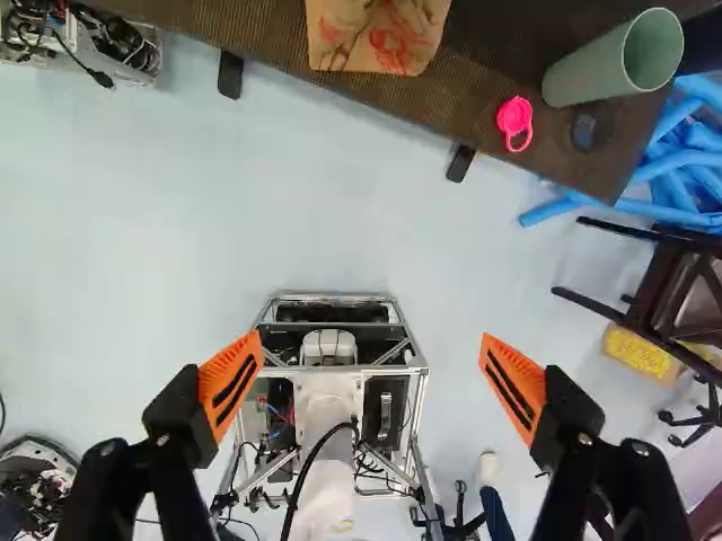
From the viewpoint of this photo, point <604, 373> is 1.6 meters away.
Seen from the camera, point <608, 438> lies at a depth of 1.8 meters.
The distance from the camera to point <639, 330> is 1.0 meters.
From the viewpoint of this photo, point <652, 223> is 1.3 meters away.
Depth-wise, point <472, 520> exceeds point <70, 114> by 1.0 meters.
Measured from the camera, point <642, 398> is 1.7 meters away.
Point <604, 373> and point <639, 330> are 0.8 meters apart.
